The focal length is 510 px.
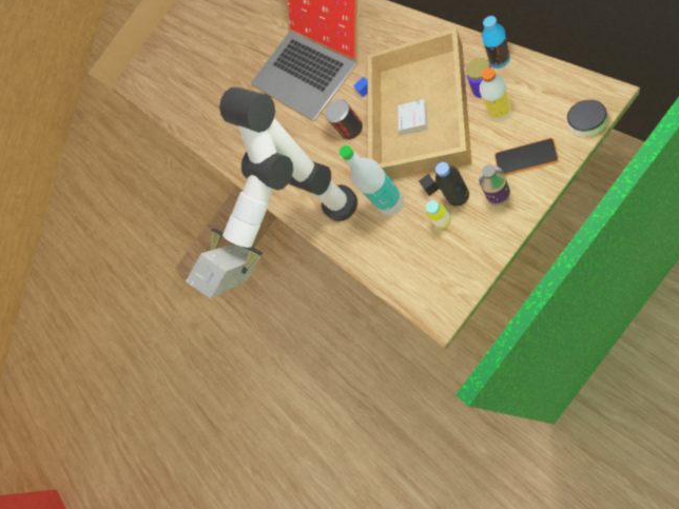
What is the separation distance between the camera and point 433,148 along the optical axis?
1.372 m

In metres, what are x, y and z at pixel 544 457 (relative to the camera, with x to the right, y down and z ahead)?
(0.710, 0.704, 1.787)

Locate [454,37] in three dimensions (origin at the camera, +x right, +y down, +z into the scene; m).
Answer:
(0.312, -0.587, 1.363)

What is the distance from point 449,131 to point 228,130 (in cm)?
78.6

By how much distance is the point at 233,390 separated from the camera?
241.6 centimetres

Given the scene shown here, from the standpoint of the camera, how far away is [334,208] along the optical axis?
1394 mm

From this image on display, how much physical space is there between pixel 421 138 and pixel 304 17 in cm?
62.3

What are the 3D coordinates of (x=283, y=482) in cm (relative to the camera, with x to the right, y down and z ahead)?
(-23.9, 96.1, 217.3)

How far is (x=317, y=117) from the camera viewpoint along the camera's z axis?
1.583 m

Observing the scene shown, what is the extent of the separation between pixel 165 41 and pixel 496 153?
1.497 metres

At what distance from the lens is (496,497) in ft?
5.954

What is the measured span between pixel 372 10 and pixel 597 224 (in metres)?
1.284

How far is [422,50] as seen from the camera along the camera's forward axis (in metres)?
1.436

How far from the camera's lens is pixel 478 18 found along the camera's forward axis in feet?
6.359

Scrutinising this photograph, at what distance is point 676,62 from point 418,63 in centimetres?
75.2

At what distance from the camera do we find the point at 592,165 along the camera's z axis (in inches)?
79.11

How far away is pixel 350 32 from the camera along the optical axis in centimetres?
152.1
